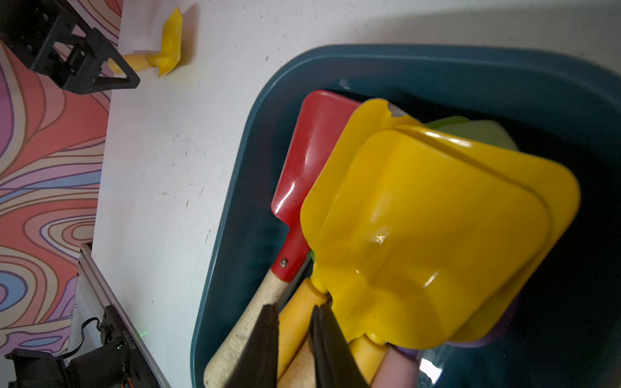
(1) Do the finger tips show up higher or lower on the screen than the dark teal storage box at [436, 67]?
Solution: lower
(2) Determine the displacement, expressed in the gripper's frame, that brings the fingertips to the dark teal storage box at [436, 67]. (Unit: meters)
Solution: right 0.054 meters, up 0.091 meters and forward 0.036 meters
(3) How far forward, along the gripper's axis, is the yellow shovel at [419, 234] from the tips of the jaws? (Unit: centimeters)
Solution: 1.5 centimeters
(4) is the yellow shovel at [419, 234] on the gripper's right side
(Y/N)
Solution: Y
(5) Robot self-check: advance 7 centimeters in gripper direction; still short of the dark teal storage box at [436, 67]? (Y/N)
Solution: N
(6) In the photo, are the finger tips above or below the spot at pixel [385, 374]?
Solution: above
